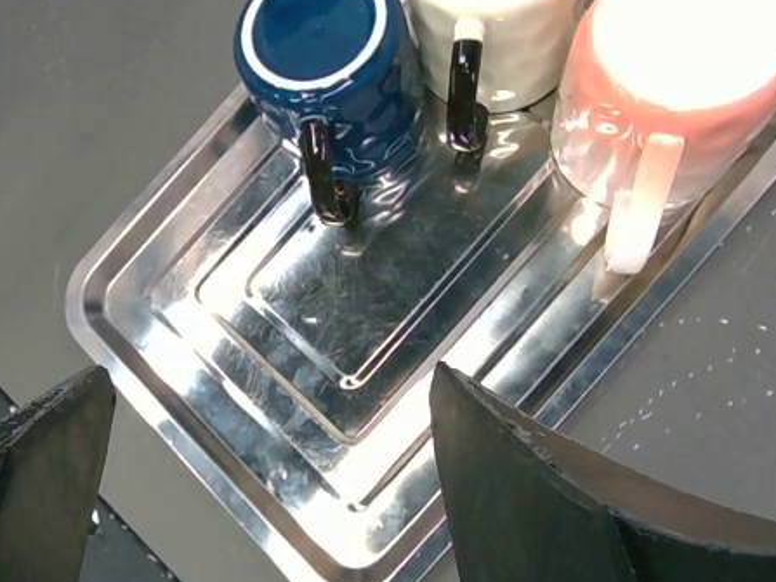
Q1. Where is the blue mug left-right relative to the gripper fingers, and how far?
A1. My estimate is 2.2 cm right.

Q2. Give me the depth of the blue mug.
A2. I'd say 31.4 cm.

